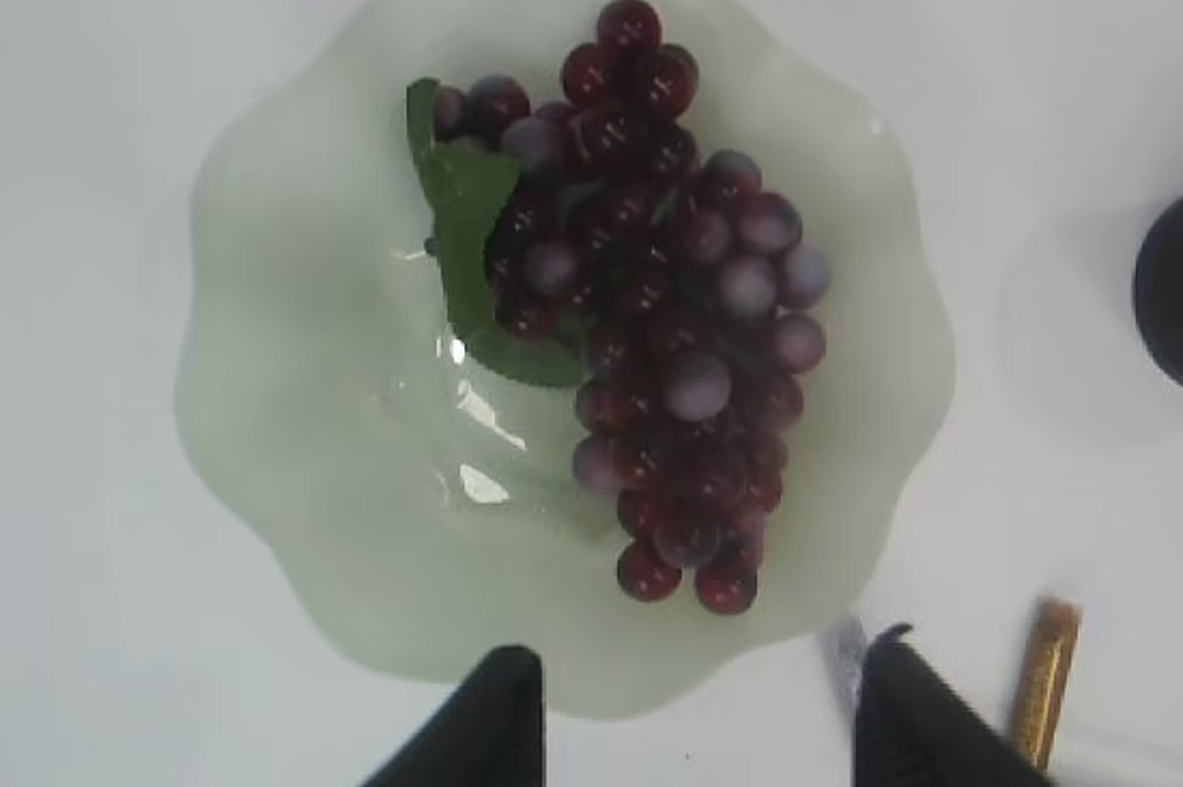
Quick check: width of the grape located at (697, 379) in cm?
Just about 1.7 cm.
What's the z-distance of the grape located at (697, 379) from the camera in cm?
It's roughly 27.2 cm from the lens.
